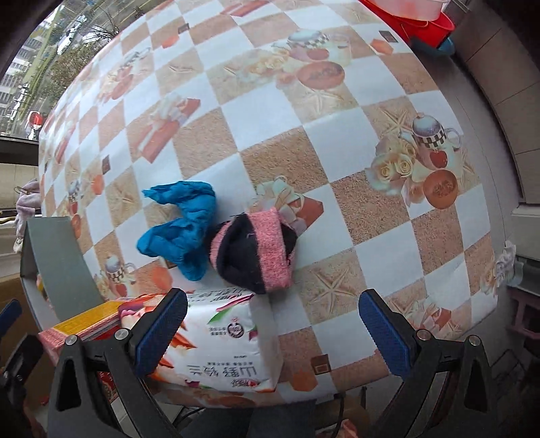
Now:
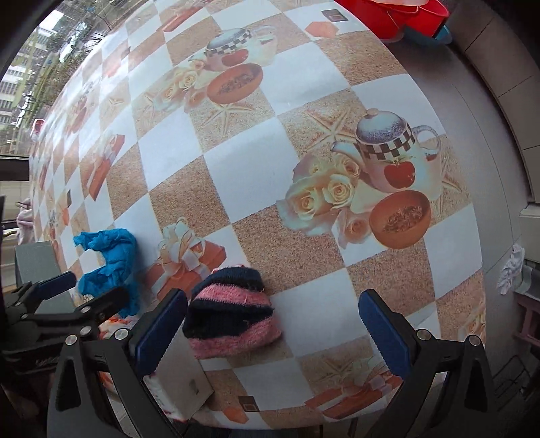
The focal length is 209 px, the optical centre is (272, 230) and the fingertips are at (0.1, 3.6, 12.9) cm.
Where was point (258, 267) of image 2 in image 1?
[350, 219]
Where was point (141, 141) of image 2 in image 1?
[224, 106]
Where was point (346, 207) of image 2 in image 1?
[409, 177]
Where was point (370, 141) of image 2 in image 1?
[421, 134]
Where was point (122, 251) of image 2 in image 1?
[205, 201]
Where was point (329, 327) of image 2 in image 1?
[399, 270]
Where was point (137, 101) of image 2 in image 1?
[213, 70]
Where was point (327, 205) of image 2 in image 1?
[398, 174]
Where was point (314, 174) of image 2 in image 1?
[389, 152]
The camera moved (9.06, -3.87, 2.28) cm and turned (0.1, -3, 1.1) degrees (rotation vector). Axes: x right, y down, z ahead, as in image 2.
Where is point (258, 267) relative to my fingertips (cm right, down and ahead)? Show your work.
Match in image 1: (350, 219)
Lens distortion: small
With the camera's turn undone = (350, 219) rotated by (-0.1, 3, -1.1) degrees = (362, 218)
Parallax in x = 362 - 258 = 104 px
Pixels from centre = 362 - 272 = 90 px
Depth = (focal length * move right - pixels from centre * move ahead) / parallax = (209 * 9.06 - 90 * 2.28) / 104 = (1893.54 - 205.2) / 104 = 1688.34 / 104 = 16.2 cm
Right of the camera = (x - centre x) * depth / focal length = (258 - 272) * 16.2 / 209 = -1.1 cm
Down from the camera = (y - centre y) * depth / focal length = (267 - 230) * 16.2 / 209 = 2.9 cm
Offset = (right, down, depth) - fingertips = (-1.1, 2.9, 16.2) - (0.1, 3.6, 12.9) = (-1.2, -0.7, 3.3) cm
Between the fingers? no
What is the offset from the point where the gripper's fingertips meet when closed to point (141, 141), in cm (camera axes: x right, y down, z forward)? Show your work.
Match in image 1: (224, 106)
Lens distortion: too large to triangulate
Estimated depth: about 16.7 cm
Right of the camera: about -13.3 cm
Down from the camera: about -9.0 cm
Offset = (right, down, depth) - fingertips = (-13.3, -9.0, 16.7) - (0.1, 3.6, 12.9) = (-13.4, -12.6, 3.8) cm
Between the fingers? no
